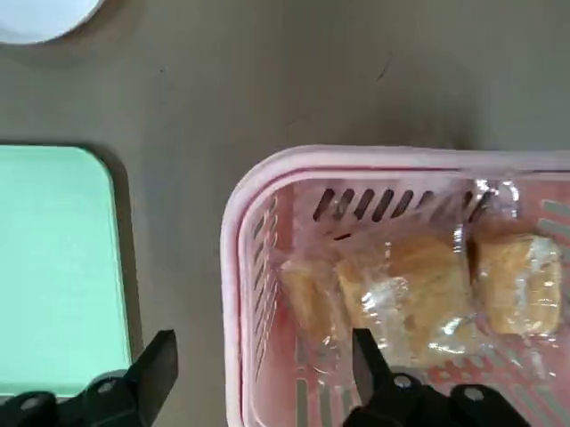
**In the wrist camera image, what side-to-side and up-down translation aligns the tool tip with the white plate located at (x=28, y=21)?**
left by 20.8 cm, up by 20.0 cm

**Compute the depth of the white plate located at (x=28, y=21) in camera coordinates.**
28.8 cm

**how far in front of the tool tip is the pink basket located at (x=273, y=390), along the approach**
7.6 cm

